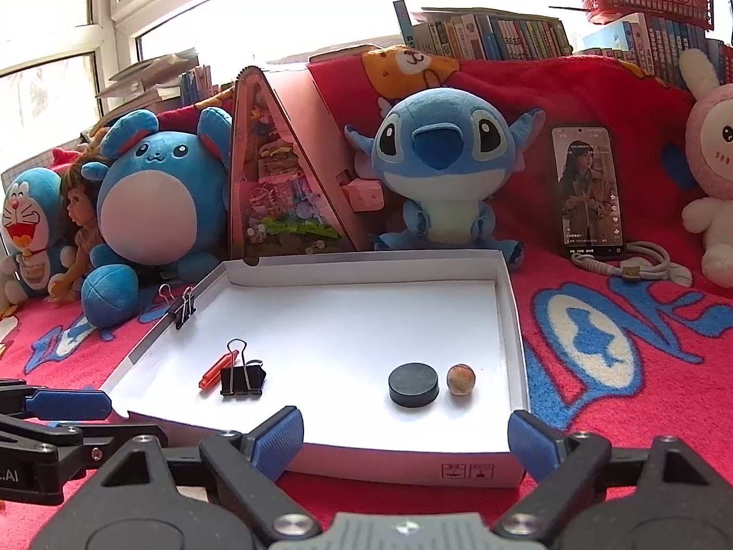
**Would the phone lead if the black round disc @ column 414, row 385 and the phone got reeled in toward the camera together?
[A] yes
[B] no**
[B] no

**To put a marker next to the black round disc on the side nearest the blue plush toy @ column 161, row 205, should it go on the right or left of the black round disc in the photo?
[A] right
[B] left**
[B] left

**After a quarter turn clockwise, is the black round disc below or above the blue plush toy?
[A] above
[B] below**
[B] below

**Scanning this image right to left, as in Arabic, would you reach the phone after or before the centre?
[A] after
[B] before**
[B] before

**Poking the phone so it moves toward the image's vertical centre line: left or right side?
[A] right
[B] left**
[A] right

